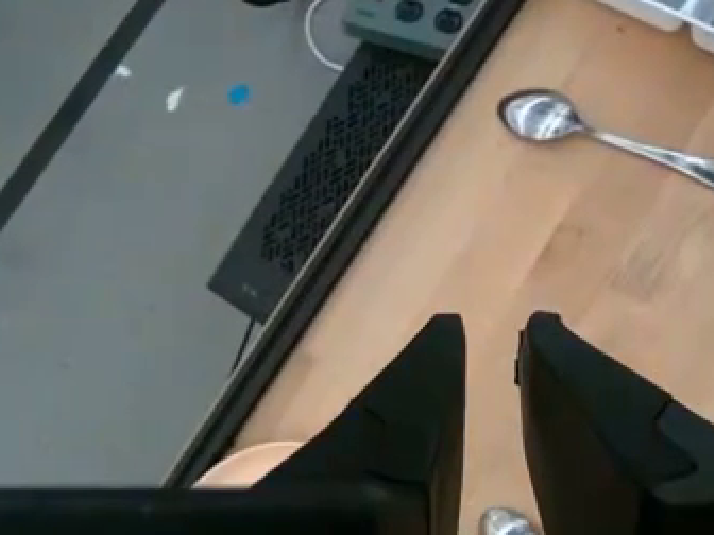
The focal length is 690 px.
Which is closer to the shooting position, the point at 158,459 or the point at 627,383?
the point at 627,383

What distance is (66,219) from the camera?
5.487 ft

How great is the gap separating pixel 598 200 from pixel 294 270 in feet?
1.37

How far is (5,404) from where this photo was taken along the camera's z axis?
1617 millimetres

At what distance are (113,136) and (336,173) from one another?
3.464 feet

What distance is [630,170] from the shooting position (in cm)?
45.4

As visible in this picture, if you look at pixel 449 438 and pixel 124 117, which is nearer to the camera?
pixel 449 438

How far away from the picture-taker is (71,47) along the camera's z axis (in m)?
1.79

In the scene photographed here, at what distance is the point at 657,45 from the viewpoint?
465 mm

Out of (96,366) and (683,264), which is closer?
(683,264)

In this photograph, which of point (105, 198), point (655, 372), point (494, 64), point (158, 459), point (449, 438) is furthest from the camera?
point (105, 198)

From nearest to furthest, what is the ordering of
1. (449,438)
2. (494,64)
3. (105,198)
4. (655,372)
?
(449,438) < (655,372) < (494,64) < (105,198)

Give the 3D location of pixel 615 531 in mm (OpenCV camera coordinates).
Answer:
(25, 26, 65)

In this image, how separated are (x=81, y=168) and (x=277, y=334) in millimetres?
1360

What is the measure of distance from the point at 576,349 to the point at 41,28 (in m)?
2.04

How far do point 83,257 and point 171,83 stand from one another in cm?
45.1

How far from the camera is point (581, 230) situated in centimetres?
45.7

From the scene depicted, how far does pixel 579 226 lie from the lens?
1.502 feet

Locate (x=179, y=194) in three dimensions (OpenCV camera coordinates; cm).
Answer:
(-39.4, -16.6, 159.1)

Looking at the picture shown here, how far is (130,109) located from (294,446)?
1.40 metres

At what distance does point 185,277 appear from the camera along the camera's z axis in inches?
60.62

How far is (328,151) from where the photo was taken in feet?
2.68

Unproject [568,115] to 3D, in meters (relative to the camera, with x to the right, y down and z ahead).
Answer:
(0.149, -0.107, 0.469)
